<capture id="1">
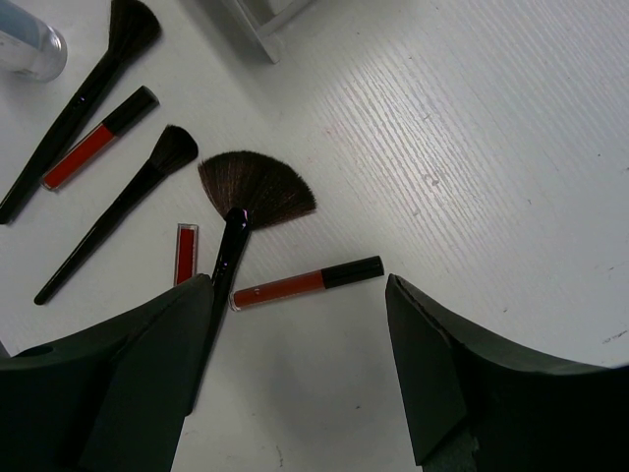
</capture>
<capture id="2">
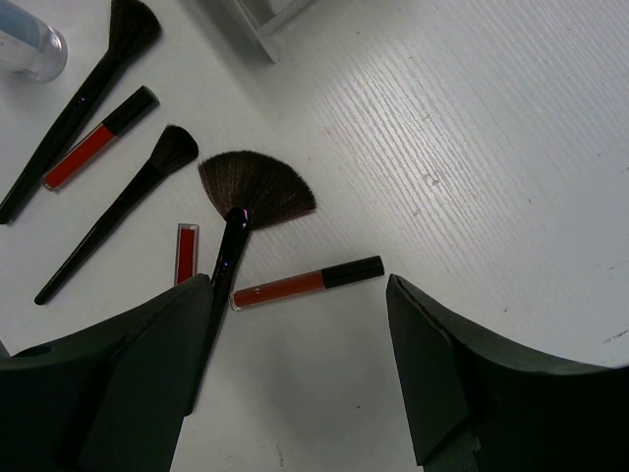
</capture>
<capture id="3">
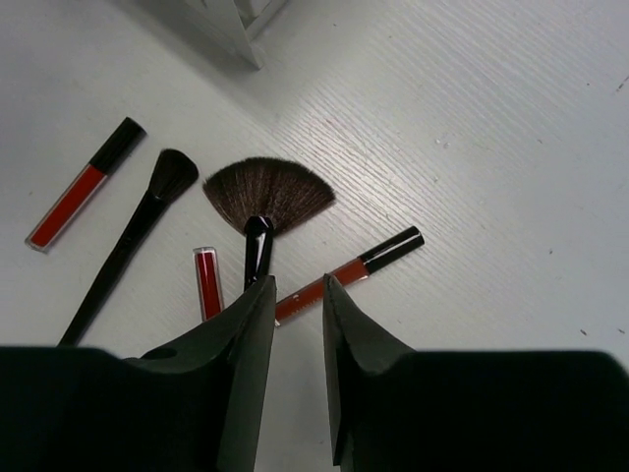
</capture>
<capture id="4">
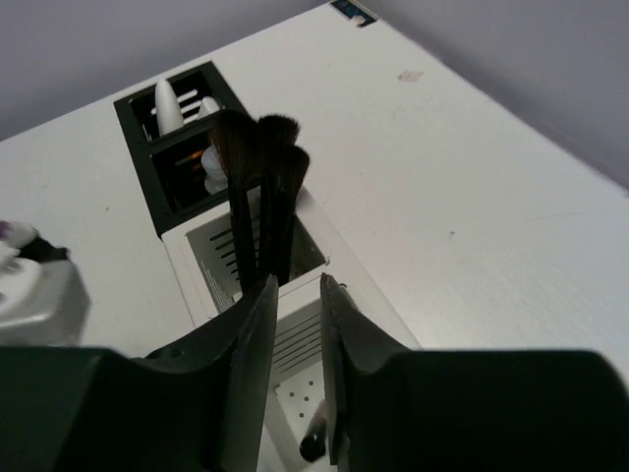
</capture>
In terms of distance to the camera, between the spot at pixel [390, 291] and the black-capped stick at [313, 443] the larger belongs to the spot at pixel [390, 291].
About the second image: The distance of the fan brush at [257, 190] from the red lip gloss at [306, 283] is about 0.068 m.
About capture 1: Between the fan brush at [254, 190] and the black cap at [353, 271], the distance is 0.083 m.
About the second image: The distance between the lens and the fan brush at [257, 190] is 0.252 m.
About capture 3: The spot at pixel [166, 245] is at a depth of 0.247 m.
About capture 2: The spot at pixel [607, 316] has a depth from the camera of 0.231 m.
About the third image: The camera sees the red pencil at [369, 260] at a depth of 0.231 m.
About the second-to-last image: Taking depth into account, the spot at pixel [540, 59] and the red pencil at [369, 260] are 0.167 m apart.
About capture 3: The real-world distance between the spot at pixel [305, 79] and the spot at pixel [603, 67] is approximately 0.187 m.
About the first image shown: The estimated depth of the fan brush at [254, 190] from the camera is 0.252 m.
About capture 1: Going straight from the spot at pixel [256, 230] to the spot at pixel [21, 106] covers 0.202 m.
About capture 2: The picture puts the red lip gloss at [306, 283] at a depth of 0.248 m.
